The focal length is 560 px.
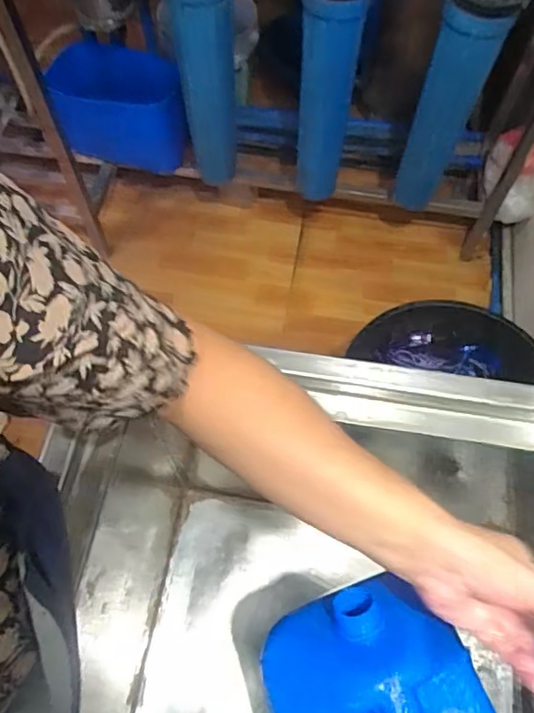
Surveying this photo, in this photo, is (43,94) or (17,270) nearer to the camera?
(17,270)

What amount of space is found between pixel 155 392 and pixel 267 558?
22.37 inches

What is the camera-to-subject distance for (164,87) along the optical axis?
1.378m

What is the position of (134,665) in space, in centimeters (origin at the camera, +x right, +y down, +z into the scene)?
(-18.5, 43.2, 78.6)

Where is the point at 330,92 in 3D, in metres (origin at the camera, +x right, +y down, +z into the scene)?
(0.130, -0.541, 1.153)

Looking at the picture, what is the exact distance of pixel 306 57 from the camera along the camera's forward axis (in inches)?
42.37

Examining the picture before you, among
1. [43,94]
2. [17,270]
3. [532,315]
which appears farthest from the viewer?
[532,315]

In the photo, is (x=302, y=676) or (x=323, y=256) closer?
(x=302, y=676)

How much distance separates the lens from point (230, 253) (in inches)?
68.54

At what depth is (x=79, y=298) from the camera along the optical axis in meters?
0.260

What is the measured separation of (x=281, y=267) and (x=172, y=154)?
1.484ft

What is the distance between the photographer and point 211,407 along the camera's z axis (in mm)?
380

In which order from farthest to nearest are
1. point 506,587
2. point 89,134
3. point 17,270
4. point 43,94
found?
point 89,134 > point 43,94 > point 506,587 > point 17,270

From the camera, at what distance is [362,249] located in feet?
5.834

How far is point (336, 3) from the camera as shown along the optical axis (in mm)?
938

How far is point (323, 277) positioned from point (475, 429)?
4.139 ft

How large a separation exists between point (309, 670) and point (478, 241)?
4.862 feet

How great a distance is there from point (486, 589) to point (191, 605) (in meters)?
0.568

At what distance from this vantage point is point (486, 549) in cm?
35.7

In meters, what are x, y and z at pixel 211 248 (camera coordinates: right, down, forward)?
(-0.171, -0.336, 1.743)

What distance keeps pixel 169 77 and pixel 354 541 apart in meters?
1.307

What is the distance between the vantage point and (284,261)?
1737 millimetres

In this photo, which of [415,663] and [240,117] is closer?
[415,663]
